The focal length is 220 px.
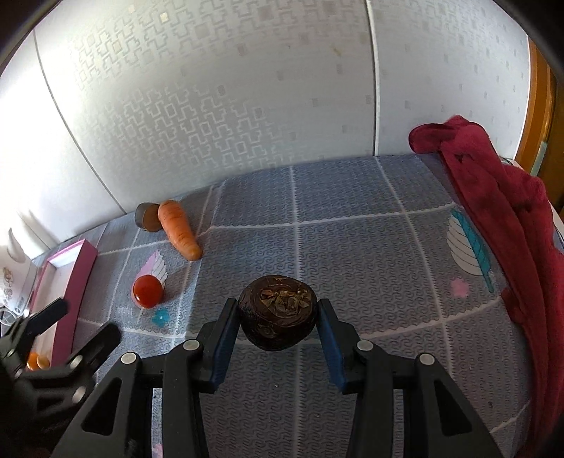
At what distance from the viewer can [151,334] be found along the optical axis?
6.01 inches

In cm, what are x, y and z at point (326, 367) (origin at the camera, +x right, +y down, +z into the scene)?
(3.1, 7.8, 11.7)

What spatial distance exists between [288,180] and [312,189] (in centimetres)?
3.3

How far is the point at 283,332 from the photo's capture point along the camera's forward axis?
9.9cm

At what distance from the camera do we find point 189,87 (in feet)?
0.551

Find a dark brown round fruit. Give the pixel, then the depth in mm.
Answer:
(277, 312), 101 mm

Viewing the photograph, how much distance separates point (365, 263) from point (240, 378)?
12.3cm

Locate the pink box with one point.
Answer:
[71,282]

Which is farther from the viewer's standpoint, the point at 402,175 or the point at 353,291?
the point at 402,175

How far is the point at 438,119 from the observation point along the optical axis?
19.0 centimetres

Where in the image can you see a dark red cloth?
(501, 218)

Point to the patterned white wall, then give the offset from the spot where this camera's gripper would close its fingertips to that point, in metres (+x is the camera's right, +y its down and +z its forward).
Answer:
[247, 88], offset (-0.032, -0.198, 0.050)

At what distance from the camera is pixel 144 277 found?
0.541 feet

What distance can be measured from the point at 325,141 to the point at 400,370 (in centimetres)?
24.2

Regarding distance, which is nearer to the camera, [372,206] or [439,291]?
[439,291]

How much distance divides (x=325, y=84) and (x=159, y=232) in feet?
0.826

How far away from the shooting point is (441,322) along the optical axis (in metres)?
0.113

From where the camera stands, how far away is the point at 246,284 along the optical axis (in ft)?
0.538

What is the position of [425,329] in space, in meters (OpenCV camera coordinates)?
(0.102, 0.059, 0.114)

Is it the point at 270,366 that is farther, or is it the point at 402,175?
the point at 402,175

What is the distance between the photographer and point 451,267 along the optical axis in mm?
134
